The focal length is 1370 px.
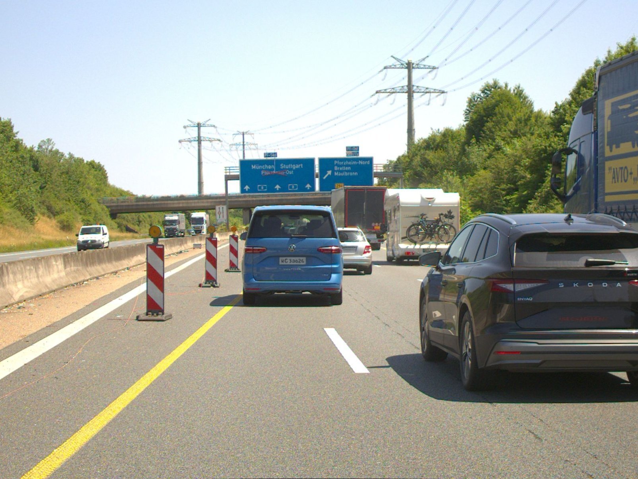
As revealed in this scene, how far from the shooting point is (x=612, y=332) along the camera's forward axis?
11.1m

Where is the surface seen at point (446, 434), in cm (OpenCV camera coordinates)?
(93, 142, 1000)

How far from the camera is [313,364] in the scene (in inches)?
586

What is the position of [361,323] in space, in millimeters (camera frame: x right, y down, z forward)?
(665, 1289, 21244)

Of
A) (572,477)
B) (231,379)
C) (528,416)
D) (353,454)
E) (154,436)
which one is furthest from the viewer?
(231,379)

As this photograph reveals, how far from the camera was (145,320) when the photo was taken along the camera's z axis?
21.2m

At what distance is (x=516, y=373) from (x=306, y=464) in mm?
3104

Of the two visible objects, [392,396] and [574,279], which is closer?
[574,279]

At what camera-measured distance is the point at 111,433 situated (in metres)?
9.98

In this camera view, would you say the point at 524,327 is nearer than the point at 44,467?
No

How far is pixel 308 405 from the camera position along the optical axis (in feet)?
38.0

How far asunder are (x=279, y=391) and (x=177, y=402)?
1125mm

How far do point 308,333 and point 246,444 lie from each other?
965cm

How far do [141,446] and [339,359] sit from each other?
6237 millimetres

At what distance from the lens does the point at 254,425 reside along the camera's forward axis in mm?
10340

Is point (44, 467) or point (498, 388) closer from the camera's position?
point (44, 467)

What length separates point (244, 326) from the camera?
67.3ft

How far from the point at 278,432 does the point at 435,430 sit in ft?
3.89

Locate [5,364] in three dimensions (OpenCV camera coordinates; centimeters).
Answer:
(-337, 133, 1469)

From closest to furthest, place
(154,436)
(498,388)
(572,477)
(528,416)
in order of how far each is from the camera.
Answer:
(572,477) < (154,436) < (528,416) < (498,388)

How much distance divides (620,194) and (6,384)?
11.7 meters

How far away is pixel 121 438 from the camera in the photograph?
9.79 meters

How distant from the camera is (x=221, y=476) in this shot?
827 centimetres
